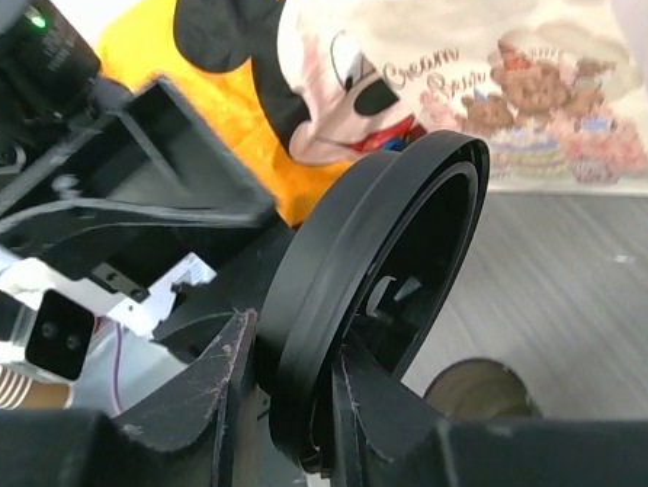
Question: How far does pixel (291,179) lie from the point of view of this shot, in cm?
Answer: 70.0

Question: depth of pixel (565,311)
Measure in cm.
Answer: 50.3

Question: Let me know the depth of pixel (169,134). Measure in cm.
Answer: 24.0

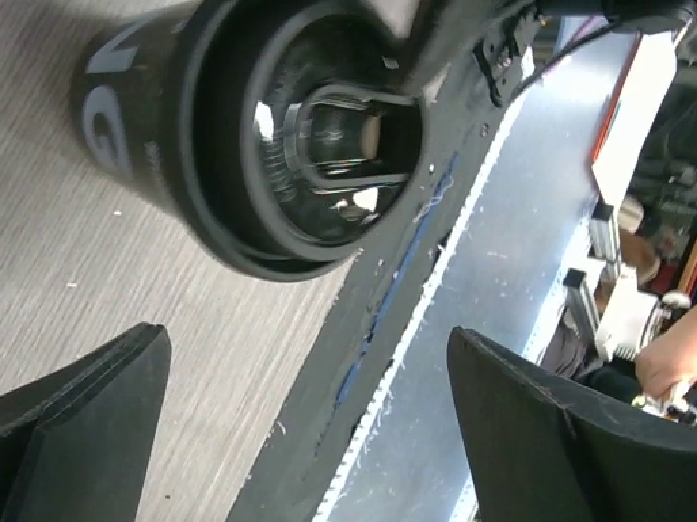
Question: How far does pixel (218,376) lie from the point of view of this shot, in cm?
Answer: 29.2

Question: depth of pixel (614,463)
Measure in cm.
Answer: 6.8

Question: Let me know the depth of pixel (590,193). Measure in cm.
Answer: 78.0

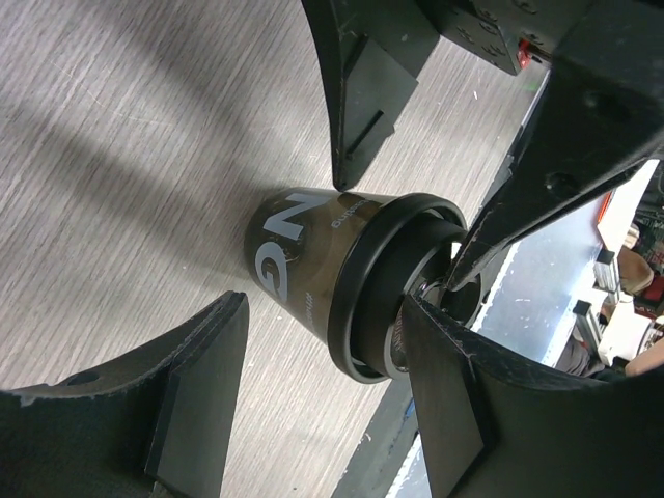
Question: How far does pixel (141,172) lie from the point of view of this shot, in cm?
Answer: 18.3

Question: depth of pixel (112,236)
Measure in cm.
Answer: 18.3

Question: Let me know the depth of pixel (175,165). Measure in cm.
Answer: 19.3

